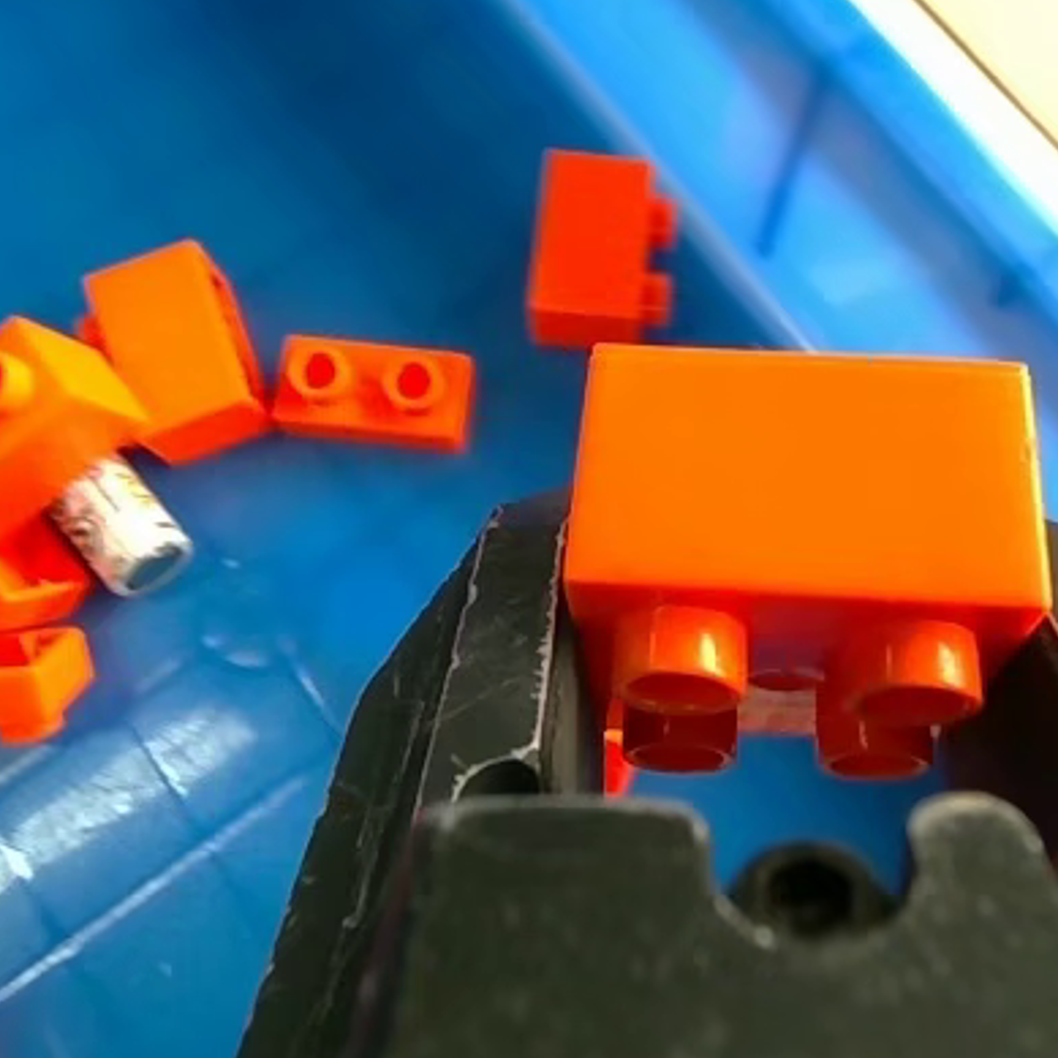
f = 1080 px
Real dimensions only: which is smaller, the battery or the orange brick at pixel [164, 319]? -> The battery.
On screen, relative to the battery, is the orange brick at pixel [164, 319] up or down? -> Up.
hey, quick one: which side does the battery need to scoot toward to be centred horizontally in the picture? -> Right.
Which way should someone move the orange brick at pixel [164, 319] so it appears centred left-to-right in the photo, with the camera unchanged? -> Right.
